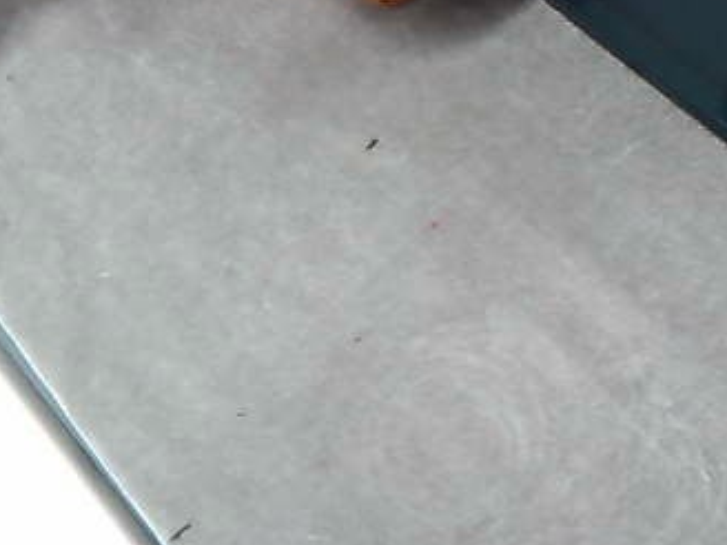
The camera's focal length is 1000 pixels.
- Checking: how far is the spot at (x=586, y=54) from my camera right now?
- 37.3 centimetres
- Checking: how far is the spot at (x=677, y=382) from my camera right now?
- 31.6 centimetres
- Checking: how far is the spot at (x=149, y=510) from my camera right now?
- 36.0 centimetres
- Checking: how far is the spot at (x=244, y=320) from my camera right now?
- 37.6 centimetres
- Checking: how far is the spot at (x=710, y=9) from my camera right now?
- 35.9 centimetres
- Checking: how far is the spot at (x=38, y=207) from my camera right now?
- 42.6 centimetres
